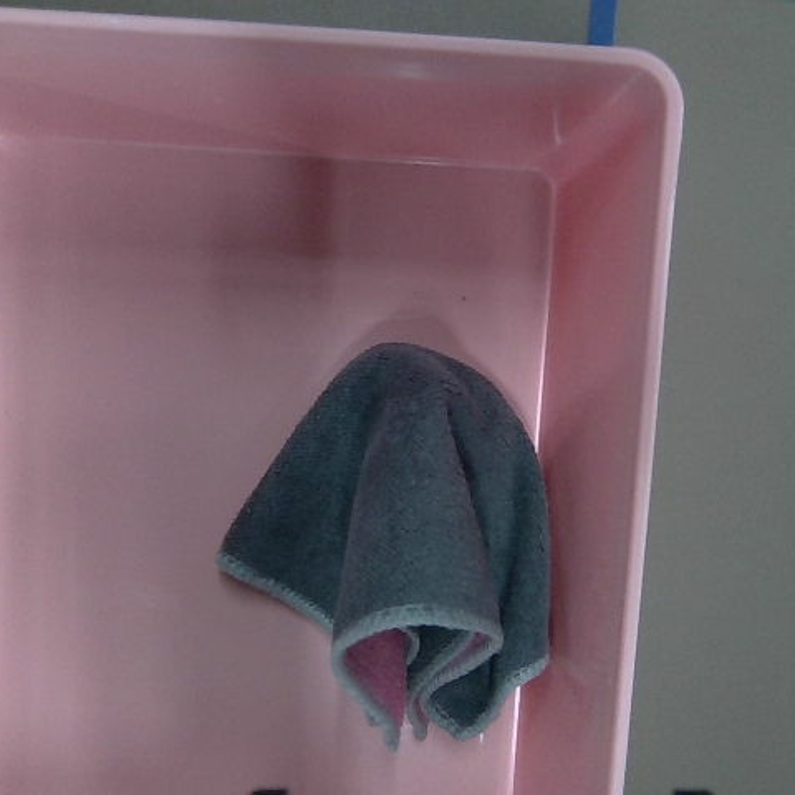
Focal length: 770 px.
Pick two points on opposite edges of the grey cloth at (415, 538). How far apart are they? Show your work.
True size ≈ 12.7 cm
Edge pixels: (303, 419), (539, 669)
Size in the image = √((539 - 303)² + (669 - 419)²) = 344 px
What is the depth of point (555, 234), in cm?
30.2
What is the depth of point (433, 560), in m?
0.234
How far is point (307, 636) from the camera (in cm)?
31.4
